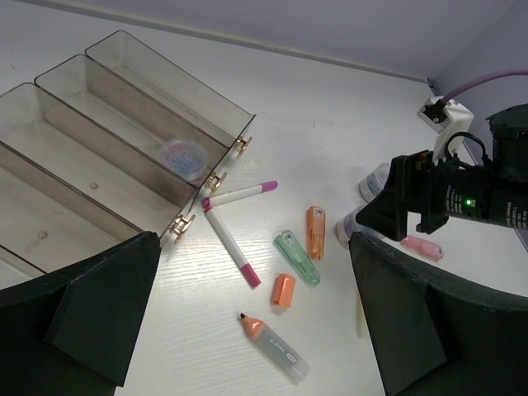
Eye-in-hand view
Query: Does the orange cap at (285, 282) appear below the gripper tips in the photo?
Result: yes
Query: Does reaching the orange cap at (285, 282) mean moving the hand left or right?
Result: right
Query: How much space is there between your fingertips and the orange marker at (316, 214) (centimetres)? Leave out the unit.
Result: 35.0
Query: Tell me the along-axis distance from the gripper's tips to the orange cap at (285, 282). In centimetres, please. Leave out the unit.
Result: 10.0
